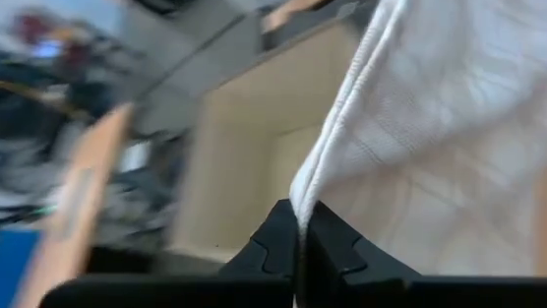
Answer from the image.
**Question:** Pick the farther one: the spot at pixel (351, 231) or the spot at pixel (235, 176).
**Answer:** the spot at pixel (235, 176)

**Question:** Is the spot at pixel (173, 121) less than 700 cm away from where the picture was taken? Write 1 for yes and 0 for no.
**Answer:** 1

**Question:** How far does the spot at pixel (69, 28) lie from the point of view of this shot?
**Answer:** 384.4 cm

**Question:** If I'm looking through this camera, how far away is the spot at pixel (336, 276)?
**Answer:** 6.2 cm

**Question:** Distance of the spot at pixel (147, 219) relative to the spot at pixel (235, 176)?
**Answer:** 211.3 cm

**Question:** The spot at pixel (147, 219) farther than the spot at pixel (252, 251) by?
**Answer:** 235.4 cm

